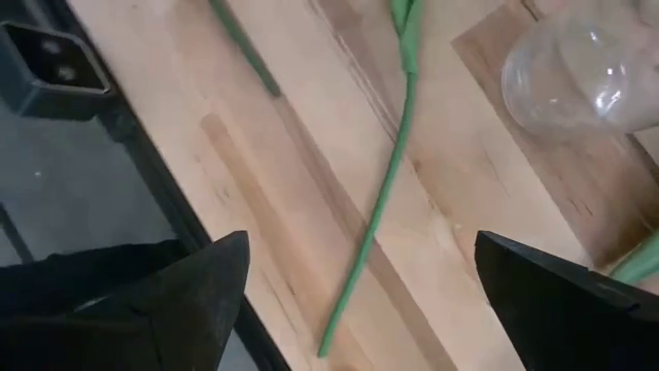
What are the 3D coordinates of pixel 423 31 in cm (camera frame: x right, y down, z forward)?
(4.5, -8.0, 17.2)

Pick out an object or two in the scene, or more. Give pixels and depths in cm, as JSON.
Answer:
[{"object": "empty vase", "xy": [577, 71], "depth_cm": 15.5}]

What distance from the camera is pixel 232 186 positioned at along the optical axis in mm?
214

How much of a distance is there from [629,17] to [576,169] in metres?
0.071

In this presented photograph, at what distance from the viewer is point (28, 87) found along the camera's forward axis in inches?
6.98

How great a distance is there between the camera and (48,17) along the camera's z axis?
23.0cm

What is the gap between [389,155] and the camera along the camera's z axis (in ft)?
0.606

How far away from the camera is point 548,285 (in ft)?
0.245

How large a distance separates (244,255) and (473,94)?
0.137 metres

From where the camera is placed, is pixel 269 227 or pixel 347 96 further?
pixel 269 227

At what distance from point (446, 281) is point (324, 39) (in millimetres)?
152

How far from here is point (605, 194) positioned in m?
0.158

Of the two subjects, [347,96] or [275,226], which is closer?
[347,96]

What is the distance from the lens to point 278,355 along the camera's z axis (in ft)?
0.724

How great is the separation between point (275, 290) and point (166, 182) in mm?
104

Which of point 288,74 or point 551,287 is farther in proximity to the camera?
point 288,74

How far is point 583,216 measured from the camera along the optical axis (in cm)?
16.2

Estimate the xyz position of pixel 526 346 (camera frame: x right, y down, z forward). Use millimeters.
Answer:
(48, 41, 82)
